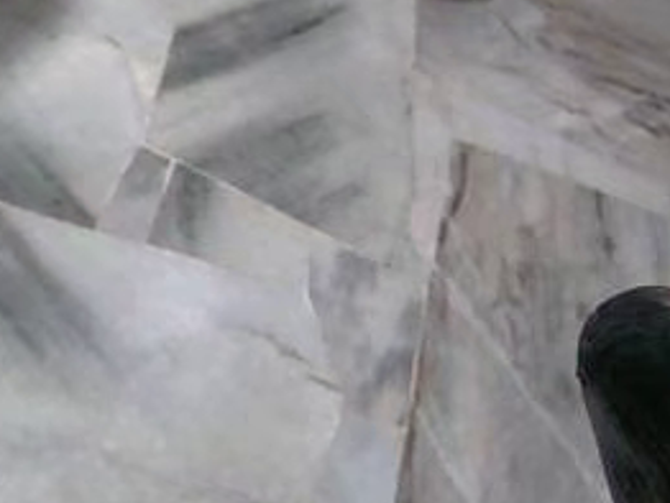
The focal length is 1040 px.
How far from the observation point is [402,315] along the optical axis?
1117 mm

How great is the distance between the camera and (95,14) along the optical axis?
1205mm

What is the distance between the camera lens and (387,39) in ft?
4.573

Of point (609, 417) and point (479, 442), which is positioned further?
point (479, 442)

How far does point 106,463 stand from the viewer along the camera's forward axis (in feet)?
2.885

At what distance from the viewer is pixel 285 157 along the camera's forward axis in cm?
118.9

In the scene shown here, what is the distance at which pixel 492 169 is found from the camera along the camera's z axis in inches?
51.83

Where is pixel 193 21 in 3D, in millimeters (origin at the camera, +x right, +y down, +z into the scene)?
(-175, -281, 1266)

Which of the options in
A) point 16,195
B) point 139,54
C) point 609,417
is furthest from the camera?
point 139,54

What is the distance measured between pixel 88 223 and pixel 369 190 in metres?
0.342

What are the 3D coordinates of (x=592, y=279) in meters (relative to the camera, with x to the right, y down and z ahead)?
(0.293, 0.034, 1.270)

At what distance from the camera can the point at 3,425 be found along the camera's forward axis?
0.859 m

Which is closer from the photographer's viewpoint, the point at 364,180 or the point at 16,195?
the point at 16,195

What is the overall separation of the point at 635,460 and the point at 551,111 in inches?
54.30

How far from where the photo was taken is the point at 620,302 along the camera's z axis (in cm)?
10.4

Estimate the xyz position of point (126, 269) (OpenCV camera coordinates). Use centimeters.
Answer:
(-20.5, 1.8, 100.7)

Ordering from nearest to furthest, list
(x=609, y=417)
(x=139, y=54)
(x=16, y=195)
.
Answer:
(x=609, y=417)
(x=16, y=195)
(x=139, y=54)

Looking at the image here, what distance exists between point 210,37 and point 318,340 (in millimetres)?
430

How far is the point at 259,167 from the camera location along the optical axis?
1163 millimetres

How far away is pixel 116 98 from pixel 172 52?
11.3 cm

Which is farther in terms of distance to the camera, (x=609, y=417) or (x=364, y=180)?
(x=364, y=180)

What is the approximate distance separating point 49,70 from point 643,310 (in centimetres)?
110.1

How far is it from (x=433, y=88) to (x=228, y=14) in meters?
0.279
